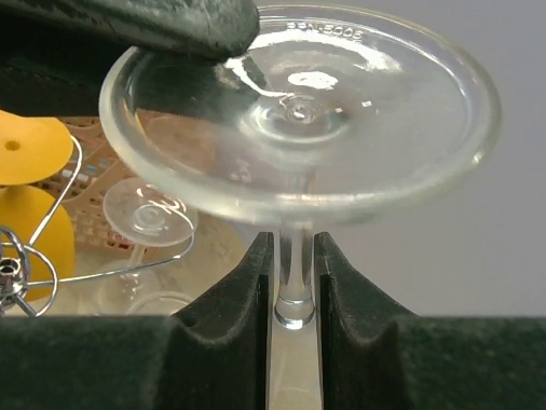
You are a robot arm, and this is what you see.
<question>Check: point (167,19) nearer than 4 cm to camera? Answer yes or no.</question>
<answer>no</answer>
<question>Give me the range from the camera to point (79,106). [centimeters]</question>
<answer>11.4 cm</answer>
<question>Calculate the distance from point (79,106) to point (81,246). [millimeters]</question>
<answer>590 mm</answer>
